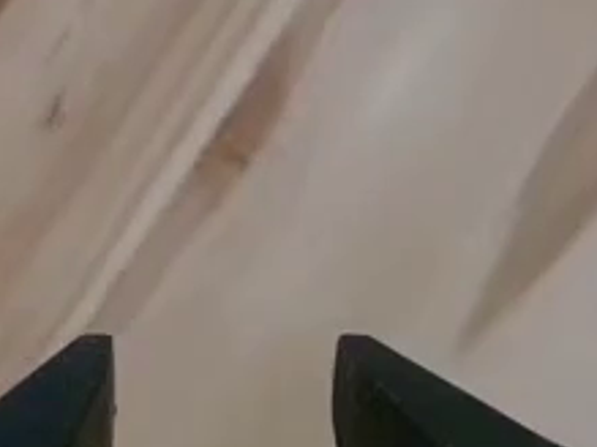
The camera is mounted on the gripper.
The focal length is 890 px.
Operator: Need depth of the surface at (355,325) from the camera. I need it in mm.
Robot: 295 mm
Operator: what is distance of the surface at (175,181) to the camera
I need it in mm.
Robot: 298 mm
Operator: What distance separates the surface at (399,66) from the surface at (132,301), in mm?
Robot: 120 mm
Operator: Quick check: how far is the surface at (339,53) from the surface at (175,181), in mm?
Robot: 71 mm
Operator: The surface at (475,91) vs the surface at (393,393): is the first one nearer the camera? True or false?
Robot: false
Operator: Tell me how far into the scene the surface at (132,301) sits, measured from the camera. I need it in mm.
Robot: 291 mm
